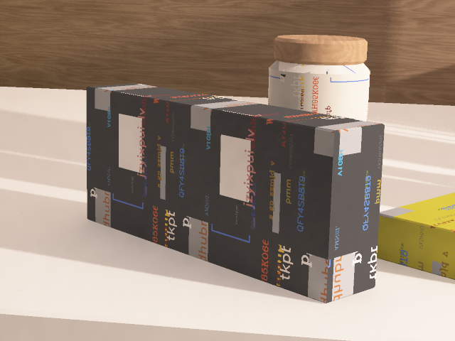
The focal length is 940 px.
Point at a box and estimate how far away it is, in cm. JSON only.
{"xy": [239, 185], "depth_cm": 49.3}
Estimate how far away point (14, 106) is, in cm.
108.8
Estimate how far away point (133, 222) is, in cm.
56.6
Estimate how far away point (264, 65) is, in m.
3.46
